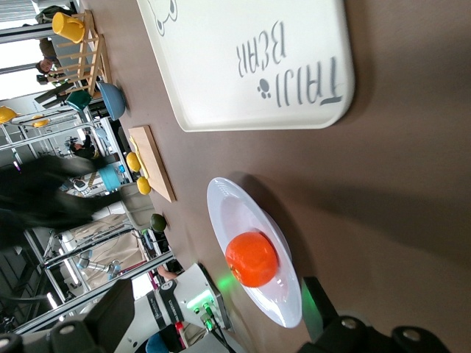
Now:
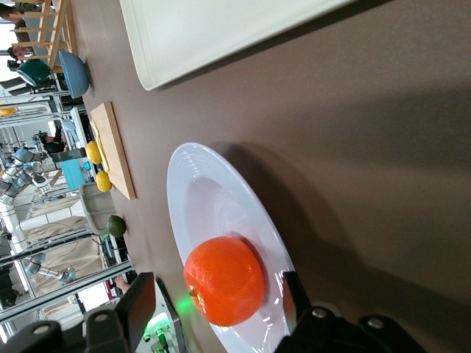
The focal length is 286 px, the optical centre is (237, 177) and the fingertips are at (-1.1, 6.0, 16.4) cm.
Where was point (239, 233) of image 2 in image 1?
[259, 229]
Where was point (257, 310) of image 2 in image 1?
[273, 277]
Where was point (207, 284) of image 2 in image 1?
[241, 262]
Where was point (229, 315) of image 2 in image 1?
[255, 280]
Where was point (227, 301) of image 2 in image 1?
[254, 272]
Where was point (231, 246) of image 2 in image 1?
[254, 238]
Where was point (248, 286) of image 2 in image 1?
[266, 262]
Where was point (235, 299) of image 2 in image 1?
[259, 270]
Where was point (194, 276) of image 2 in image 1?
[232, 258]
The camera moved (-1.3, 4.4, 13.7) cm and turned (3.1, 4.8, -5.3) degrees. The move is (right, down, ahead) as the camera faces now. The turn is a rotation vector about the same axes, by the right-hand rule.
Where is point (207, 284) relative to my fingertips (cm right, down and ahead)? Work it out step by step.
Same point in image 1: (241, 262)
Lens distortion: small
Corrected for the turn = (241, 262) rotated by (-3.1, -4.8, 5.3) degrees = (208, 278)
Disparity in y = 278 - 284 = -6 px, too small to triangulate
Depth ~ 22.4 cm
Right of the camera = (x - centre x) * depth / focal length = (207 - 237) * 22.4 / 286 = -2.3 cm
Down from the camera = (y - centre y) * depth / focal length = (284 - 177) * 22.4 / 286 = 8.4 cm
From the fingertips = (right, down, depth) - fingertips = (-2.3, 8.4, 22.4) - (-1.1, 6.0, 16.4) = (-1.2, 2.4, 6.0) cm
Between the fingers? no
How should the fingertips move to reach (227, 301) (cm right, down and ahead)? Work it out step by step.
Same point in image 1: (254, 272)
Lens distortion: small, but the parallax is too slight for a reliable depth
Depth ~ 22.0 cm
Right of the camera = (x - centre x) * depth / focal length = (227 - 237) * 22.0 / 286 = -0.8 cm
Down from the camera = (y - centre y) * depth / focal length = (301 - 177) * 22.0 / 286 = 9.5 cm
From the fingertips = (right, down, depth) - fingertips = (-0.8, 9.5, 22.0) - (-1.1, 6.0, 16.4) = (0.3, 3.5, 5.6) cm
Between the fingers? no
